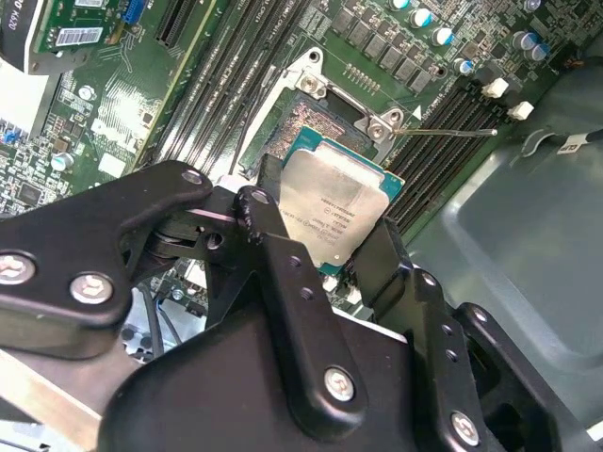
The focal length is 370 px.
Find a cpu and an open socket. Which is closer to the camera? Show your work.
Cpu: pixel (333, 213), depth ≈ 14.5 cm
Open socket: pixel (319, 118), depth ≈ 21.0 cm
Compare the depths: 14.5 < 21.0
Closer: cpu
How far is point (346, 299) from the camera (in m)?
0.274
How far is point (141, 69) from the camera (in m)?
0.199
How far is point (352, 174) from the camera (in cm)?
13.8
